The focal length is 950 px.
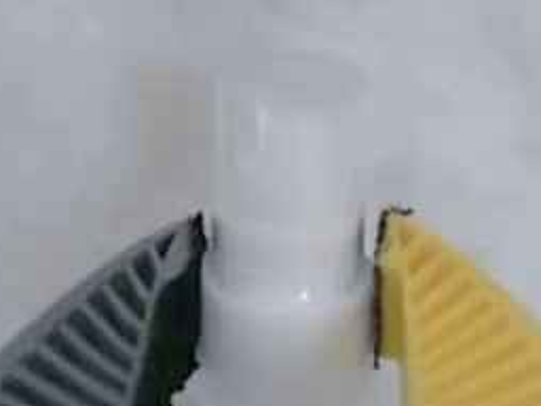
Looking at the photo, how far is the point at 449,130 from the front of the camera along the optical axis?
147 mm

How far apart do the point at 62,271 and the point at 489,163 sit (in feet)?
0.250

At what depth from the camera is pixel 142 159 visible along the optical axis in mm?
164

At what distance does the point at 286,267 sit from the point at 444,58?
1.90 inches

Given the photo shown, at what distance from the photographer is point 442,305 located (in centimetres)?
11.3

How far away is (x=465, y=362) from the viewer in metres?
0.104

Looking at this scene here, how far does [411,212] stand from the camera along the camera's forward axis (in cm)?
15.0

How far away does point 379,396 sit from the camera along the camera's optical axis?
0.155 meters

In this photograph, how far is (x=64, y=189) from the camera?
0.553 ft

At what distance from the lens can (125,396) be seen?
0.323ft

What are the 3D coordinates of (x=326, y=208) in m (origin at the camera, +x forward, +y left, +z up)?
(0.119, -0.007, -0.001)

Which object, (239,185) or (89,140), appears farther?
(89,140)

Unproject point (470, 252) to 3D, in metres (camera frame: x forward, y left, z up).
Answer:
(0.148, -0.031, -0.008)

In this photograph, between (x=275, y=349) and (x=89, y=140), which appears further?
(x=89, y=140)

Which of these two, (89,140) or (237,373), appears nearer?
(237,373)

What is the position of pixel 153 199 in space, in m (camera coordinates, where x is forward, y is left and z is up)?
(0.164, 0.020, 0.001)

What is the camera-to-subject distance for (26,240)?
0.172m
